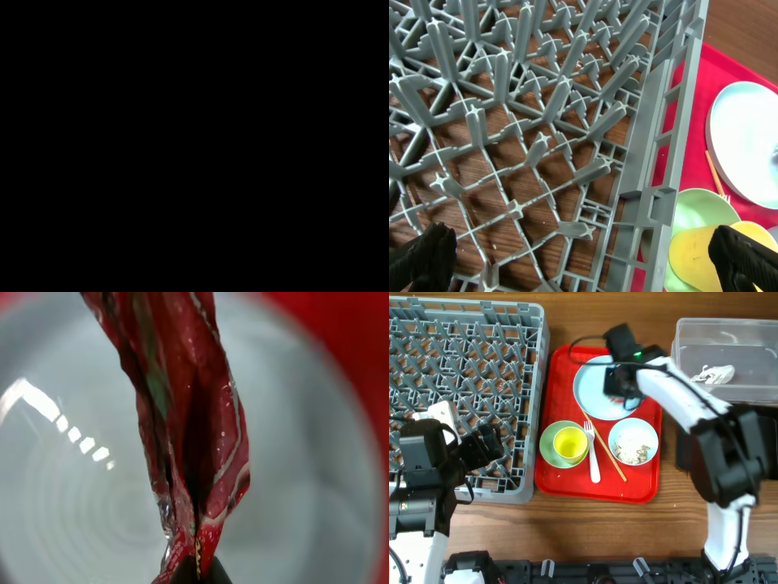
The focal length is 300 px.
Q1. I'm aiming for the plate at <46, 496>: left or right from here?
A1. Going by the photo, left.

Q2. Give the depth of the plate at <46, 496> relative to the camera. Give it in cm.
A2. About 13.2 centimetres.

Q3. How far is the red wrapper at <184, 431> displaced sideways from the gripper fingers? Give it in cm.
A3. 0.4 centimetres left or so.

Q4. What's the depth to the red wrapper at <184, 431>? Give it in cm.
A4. 9.1 centimetres.

